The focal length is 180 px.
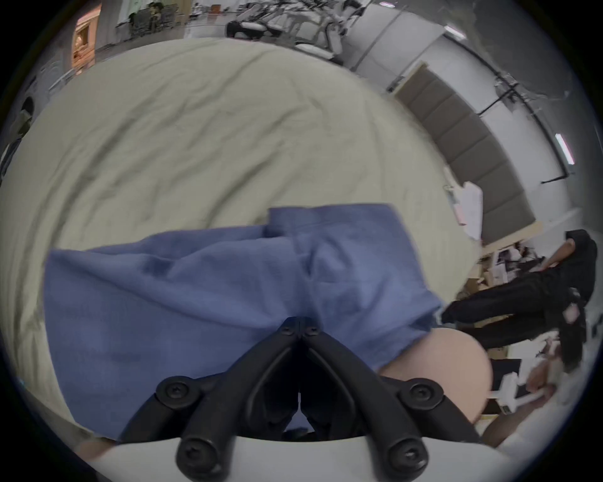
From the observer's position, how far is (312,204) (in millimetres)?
195

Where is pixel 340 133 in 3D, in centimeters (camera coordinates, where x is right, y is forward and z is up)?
(7.0, 28.3, 19.8)

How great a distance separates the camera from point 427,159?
51.1 centimetres

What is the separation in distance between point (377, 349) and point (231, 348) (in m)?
0.129

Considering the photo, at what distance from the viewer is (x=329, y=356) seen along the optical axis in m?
0.074

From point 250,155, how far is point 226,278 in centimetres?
14.0

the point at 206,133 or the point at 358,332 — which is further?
the point at 206,133

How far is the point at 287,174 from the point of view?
19.6cm

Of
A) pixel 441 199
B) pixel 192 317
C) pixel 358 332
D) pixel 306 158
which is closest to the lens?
pixel 192 317

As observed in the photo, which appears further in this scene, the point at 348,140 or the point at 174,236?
the point at 348,140

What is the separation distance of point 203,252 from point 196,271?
0.015m

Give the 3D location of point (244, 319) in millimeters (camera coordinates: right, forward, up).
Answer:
(-41, 118, -56)

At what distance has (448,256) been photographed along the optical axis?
0.332 meters

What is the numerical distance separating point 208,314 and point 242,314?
2.6cm

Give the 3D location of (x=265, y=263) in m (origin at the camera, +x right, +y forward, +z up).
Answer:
(-0.027, 0.131, -0.017)

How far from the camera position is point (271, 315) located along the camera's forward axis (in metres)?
0.123

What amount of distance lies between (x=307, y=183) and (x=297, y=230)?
0.074 meters

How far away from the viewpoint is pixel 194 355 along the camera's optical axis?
10.1 centimetres

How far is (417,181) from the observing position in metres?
0.374

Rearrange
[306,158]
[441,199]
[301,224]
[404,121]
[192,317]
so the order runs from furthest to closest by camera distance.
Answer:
[404,121], [441,199], [306,158], [301,224], [192,317]

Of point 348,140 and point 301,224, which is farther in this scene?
point 348,140

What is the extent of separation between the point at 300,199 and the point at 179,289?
0.479 feet

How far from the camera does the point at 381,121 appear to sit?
426 mm
